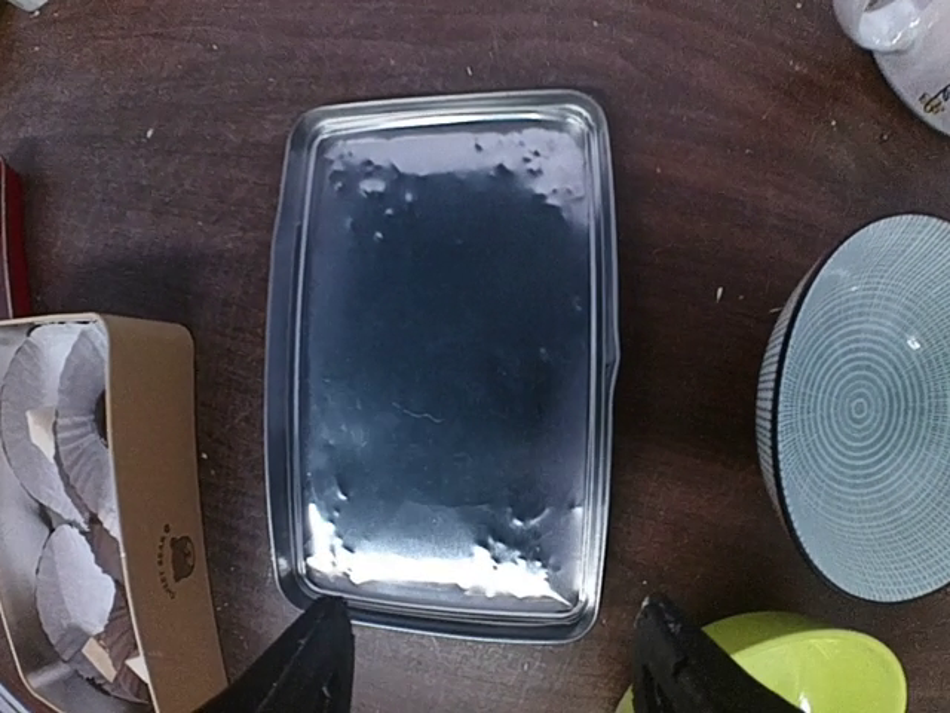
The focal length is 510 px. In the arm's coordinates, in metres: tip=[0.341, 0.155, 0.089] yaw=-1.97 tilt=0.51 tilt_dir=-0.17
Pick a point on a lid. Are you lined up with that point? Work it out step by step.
Lid: at (443, 326)
Spot straight below the gripper: (517, 527)
Error right in the image ~ -0.025 m
Error up in the image ~ 0.071 m
Image right, in the arm's axes = (cos(yaw), sin(yaw)) = (cos(-1.97), sin(-1.97)) = (-0.389, -0.921)
Image up, in the arm's axes = (-sin(yaw), cos(yaw)) = (0.921, -0.389)
Move = error right * image right + error up * image up = -0.025 * (-0.389, -0.921) + 0.071 * (0.921, -0.389) = (0.075, -0.005) m
Target = tip + move = (0.341, 0.155) + (0.075, -0.005) = (0.416, 0.150) m
Distance to move = sqrt(0.075**2 + (-0.005)**2) = 0.075 m
Lined up (within 0.02 m)? 0.075 >= 0.02, so no
